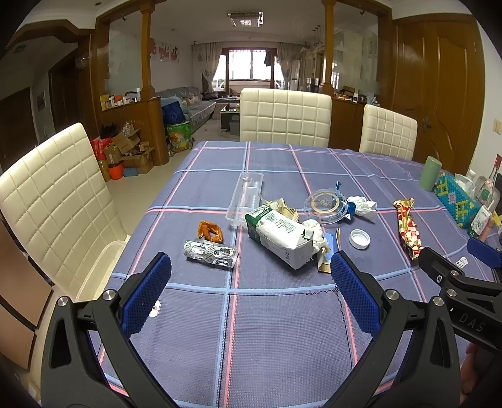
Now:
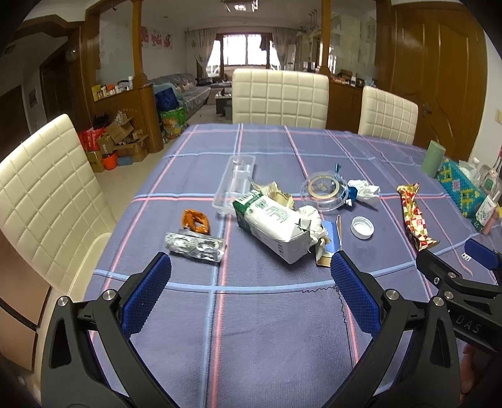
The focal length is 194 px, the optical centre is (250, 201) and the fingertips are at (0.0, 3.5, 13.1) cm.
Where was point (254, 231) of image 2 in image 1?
[264, 241]
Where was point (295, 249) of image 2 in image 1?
[300, 256]
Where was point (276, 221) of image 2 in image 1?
[283, 232]
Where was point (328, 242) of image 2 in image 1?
[329, 251]
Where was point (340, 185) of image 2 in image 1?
[340, 201]
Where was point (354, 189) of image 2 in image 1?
[353, 204]
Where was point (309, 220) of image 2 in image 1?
[312, 231]
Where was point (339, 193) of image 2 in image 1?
[339, 208]
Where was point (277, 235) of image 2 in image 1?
[284, 244]
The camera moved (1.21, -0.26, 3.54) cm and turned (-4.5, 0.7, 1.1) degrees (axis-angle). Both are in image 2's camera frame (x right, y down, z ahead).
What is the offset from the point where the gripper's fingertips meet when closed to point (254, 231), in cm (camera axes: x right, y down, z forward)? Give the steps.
Same point in image 1: (264, 241)
Lens distortion: small
With the camera's turn undone = (264, 241) rotated by (4.5, -0.7, -1.1) degrees = (262, 225)
Parallax in x = 262 - 254 = 8 px, too small to triangulate
Depth by eye: about 24.5 cm
Right of the camera = (x - centre x) * depth / focal length = (254 - 250) * 24.5 / 194 = 0.5 cm
Down from the camera = (y - centre y) * depth / focal length = (231 - 201) * 24.5 / 194 = 3.8 cm
Offset = (right, down, depth) - fingertips = (0.5, 3.8, 24.5) - (0.0, 3.5, 13.1) = (0.5, 0.3, 11.4) cm
Is that point where the fingertips would close? no
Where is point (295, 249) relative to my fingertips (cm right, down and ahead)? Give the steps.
Same point in image 1: (300, 256)
Lens distortion: too large to triangulate
Depth by eye: about 20.7 cm
Right of the camera: about 5.0 cm
Down from the camera: about 5.3 cm
Offset = (right, down, depth) - fingertips = (5.0, 5.3, 20.7) - (0.0, 3.5, 13.1) = (5.0, 1.8, 7.6) cm
Is that point where the fingertips would close? no
